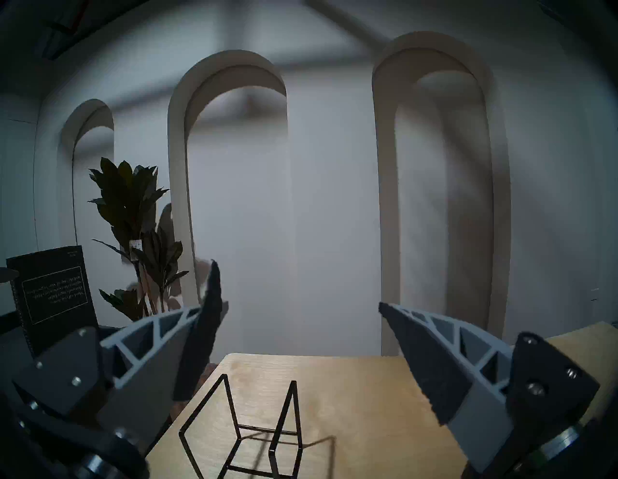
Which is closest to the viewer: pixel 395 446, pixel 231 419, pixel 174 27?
pixel 395 446

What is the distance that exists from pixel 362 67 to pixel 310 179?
2.352 feet

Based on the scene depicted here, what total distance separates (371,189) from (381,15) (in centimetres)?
109.3

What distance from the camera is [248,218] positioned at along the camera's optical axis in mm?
1606

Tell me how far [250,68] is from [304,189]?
3.205 ft

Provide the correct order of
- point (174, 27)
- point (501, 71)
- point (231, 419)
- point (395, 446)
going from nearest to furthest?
1. point (395, 446)
2. point (231, 419)
3. point (501, 71)
4. point (174, 27)

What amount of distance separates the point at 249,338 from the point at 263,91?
1753 millimetres

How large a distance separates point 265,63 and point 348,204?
104.1cm

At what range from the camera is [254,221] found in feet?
5.26

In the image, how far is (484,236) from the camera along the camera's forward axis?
1419 mm

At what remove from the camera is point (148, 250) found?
141.7 cm

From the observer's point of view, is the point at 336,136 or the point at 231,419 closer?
the point at 231,419

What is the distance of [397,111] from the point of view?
4.651 ft

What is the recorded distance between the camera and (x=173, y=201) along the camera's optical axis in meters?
1.48

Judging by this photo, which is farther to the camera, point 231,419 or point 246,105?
point 246,105

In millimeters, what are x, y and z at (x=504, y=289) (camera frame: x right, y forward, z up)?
(1220, 1274, -311)

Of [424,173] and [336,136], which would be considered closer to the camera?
[336,136]

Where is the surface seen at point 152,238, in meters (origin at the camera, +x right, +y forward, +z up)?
(-0.984, 1.433, 0.001)

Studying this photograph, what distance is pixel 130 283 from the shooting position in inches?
62.34

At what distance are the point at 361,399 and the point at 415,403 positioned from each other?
10.4 cm

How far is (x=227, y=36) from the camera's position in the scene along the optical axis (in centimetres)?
130.5

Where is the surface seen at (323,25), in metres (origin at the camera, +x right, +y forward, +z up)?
(0.110, 1.230, 1.291)

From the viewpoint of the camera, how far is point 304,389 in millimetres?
471
